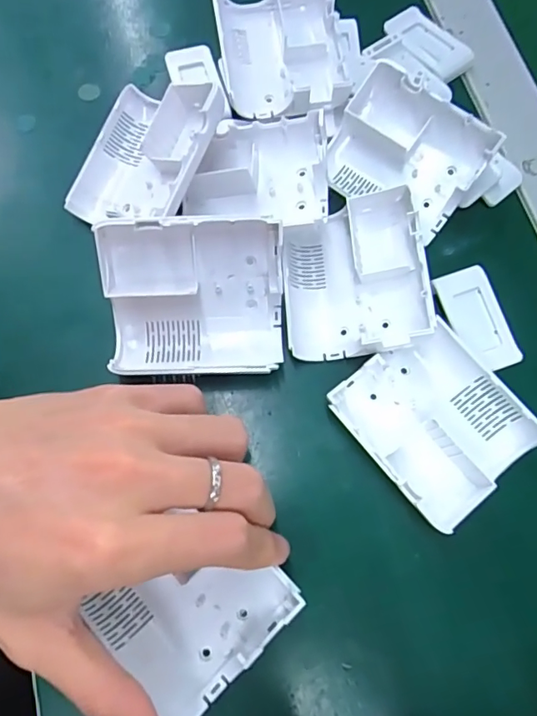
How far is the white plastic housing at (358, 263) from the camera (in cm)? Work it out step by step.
Edge pixels: (351, 198), (379, 351)
Real size ≈ 7.7 cm
Size in the image = √((379 − 351)² + (351 − 198)²) = 156 px
Focal length ≈ 510 px
Depth = focal length × real size ÷ size in the image = 510 × 7.7 ÷ 156 = 25.2 cm
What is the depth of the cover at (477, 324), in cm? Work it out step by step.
Edge pixels: (455, 271), (500, 370)
Real size ≈ 5.5 cm
Size in the image = √((500 − 455)² + (370 − 271)²) = 109 px
Depth = focal length × real size ÷ size in the image = 510 × 5.5 ÷ 109 = 25.7 cm
